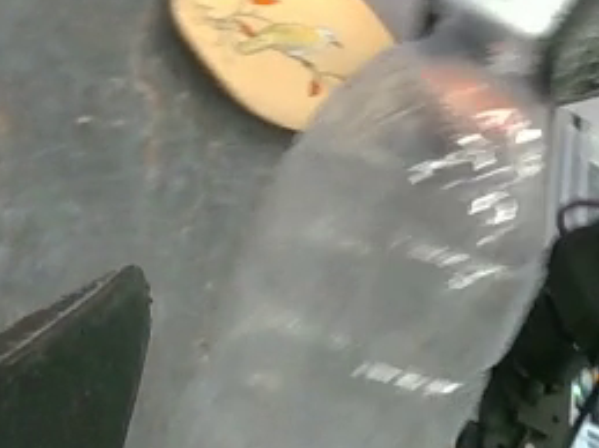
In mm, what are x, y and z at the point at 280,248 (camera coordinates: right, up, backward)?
(-3, -5, -191)

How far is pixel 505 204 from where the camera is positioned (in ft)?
0.559

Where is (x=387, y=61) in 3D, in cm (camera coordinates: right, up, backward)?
(1.9, 3.4, -18.9)

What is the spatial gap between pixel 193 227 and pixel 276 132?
0.122 meters

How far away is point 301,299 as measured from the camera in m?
0.187

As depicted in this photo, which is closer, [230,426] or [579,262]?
[230,426]

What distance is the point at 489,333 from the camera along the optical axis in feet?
0.576

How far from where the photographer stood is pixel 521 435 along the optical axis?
62.9 cm

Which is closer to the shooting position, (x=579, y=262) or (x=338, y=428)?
(x=338, y=428)

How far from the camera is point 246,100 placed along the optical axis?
69.8cm

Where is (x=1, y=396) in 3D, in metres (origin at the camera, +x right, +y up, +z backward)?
(-0.032, -0.018, -0.103)

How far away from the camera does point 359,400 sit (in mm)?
181

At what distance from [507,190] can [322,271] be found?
41 millimetres

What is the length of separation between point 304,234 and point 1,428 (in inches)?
3.66

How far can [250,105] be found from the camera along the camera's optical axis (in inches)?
27.43

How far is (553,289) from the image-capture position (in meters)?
0.600

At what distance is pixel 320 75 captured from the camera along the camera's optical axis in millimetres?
761

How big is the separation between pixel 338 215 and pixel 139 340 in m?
0.050

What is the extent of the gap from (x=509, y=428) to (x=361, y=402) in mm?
483

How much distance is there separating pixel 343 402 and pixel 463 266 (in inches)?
1.44
